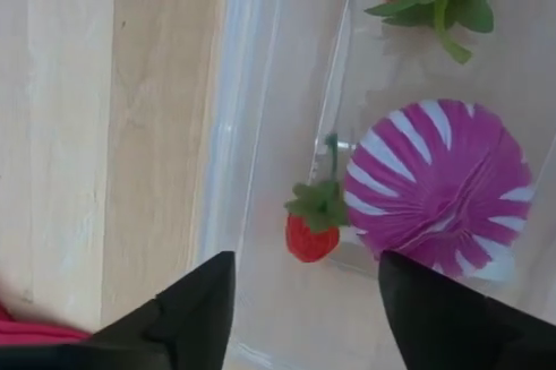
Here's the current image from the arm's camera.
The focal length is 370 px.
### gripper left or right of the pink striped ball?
left

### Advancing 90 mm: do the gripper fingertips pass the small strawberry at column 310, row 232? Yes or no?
yes

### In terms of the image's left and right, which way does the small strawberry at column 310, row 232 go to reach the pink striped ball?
right

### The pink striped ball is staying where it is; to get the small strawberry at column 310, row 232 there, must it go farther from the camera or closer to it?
closer

